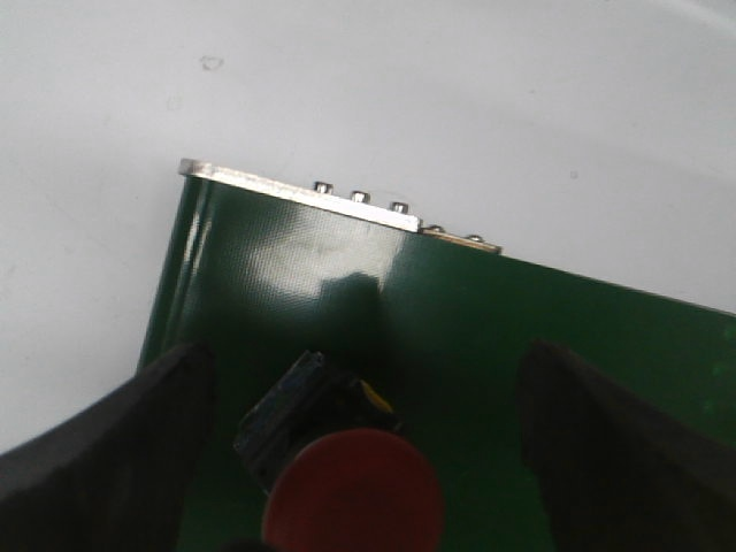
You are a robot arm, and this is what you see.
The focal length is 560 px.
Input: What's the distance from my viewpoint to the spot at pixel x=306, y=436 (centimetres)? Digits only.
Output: 15.7
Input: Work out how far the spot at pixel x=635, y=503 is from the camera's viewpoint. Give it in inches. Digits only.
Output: 3.1
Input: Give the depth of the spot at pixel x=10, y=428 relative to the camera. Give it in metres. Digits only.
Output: 0.228
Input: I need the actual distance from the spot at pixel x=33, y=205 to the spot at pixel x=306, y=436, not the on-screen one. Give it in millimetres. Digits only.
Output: 154
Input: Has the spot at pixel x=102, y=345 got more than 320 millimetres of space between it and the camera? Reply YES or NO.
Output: NO
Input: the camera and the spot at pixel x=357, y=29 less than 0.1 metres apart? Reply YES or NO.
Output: NO
